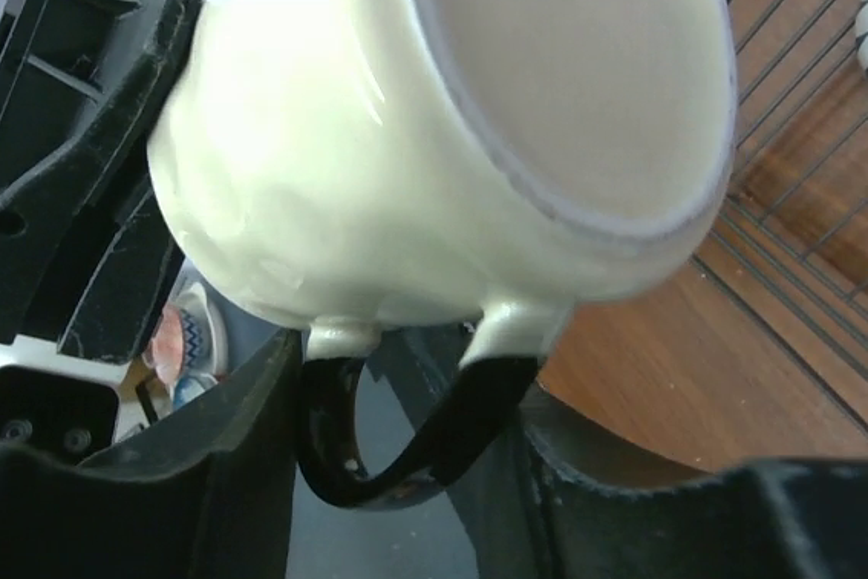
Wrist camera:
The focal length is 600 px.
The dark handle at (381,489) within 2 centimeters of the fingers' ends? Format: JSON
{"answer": false}

